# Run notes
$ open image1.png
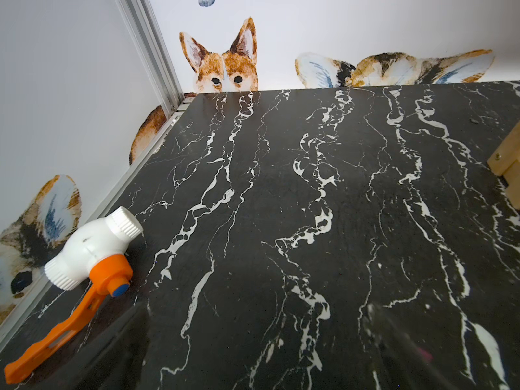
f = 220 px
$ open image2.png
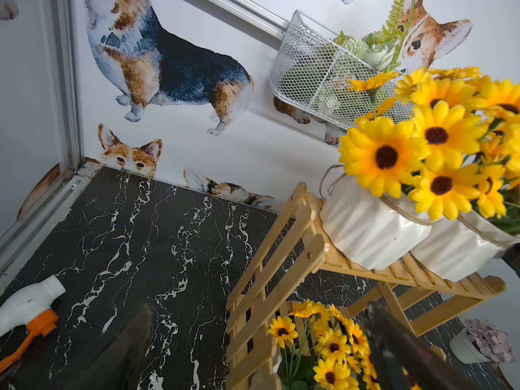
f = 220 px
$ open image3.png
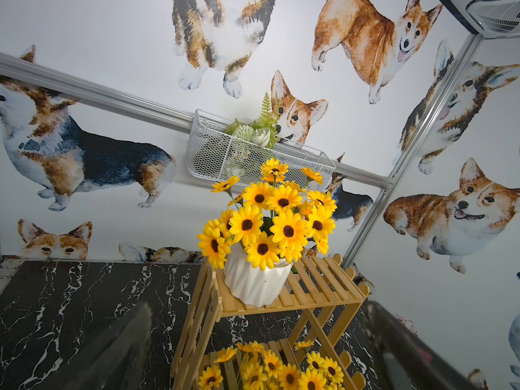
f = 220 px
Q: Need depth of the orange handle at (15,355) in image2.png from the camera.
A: 26.2cm.
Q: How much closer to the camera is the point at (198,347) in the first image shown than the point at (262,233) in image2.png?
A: 44.9cm.
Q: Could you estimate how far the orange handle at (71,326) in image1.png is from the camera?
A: 16.0cm.
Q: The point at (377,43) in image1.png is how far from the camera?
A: 33.5cm.
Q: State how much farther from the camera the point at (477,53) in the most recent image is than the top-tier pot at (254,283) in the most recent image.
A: 44.5cm.
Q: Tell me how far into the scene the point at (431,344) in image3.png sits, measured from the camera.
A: 74.9cm.
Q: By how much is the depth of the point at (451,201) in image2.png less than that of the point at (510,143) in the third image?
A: 50.5cm.
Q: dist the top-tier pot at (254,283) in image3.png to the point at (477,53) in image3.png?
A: 102.6cm.
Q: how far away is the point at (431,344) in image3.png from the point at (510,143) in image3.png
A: 64.2cm.
